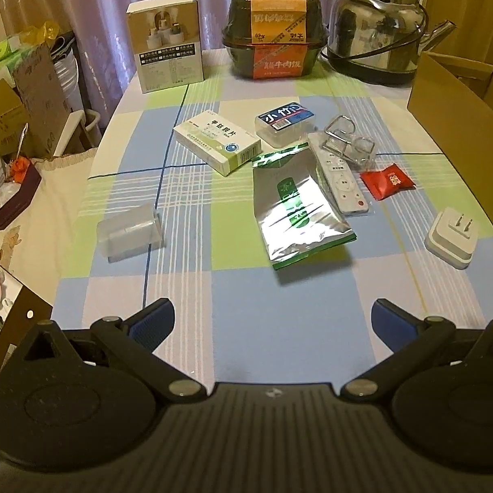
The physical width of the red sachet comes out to 3.6 cm.
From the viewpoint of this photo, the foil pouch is 29.1 cm away.
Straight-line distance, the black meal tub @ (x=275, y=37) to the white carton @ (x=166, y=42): 20.4 cm.
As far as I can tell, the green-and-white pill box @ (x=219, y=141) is 40.3 cm from the camera.
